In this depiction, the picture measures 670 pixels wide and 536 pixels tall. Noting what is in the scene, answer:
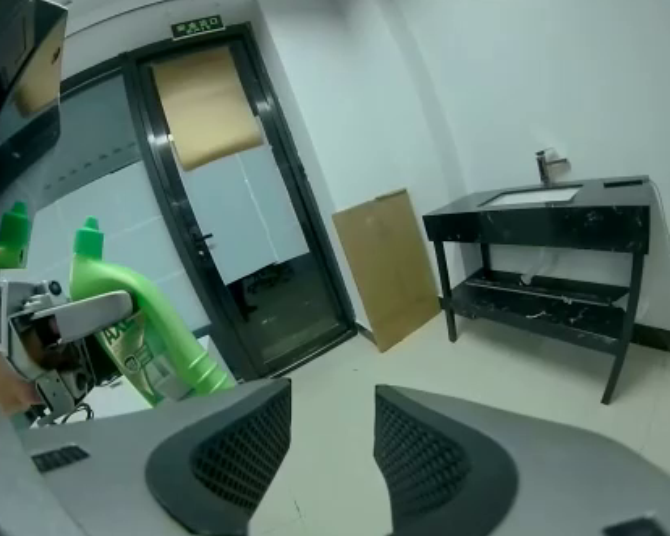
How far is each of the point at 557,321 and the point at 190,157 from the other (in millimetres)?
2146

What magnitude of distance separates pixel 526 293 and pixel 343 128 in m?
1.408

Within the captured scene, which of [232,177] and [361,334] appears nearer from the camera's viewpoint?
[232,177]

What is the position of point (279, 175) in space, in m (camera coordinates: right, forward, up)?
(-0.388, 1.611, 0.640)

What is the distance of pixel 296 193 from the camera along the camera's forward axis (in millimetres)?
1666

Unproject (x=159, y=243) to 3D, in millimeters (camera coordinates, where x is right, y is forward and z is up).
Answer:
(-1110, 1348, 150)

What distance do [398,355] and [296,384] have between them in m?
0.723

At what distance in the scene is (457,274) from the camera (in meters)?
1.568

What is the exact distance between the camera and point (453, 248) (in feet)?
4.946

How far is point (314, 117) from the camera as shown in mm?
1326

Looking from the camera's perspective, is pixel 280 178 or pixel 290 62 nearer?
pixel 290 62

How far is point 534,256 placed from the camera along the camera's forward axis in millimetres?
1193

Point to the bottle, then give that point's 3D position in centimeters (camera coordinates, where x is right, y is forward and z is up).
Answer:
(152,327), at (-16.4, 18.8, -5.5)

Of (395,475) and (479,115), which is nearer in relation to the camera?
(395,475)

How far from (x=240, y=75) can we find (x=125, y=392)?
2.237m

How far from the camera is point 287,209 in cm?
166.2

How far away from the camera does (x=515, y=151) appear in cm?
106.0

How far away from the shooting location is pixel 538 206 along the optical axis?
0.710 m
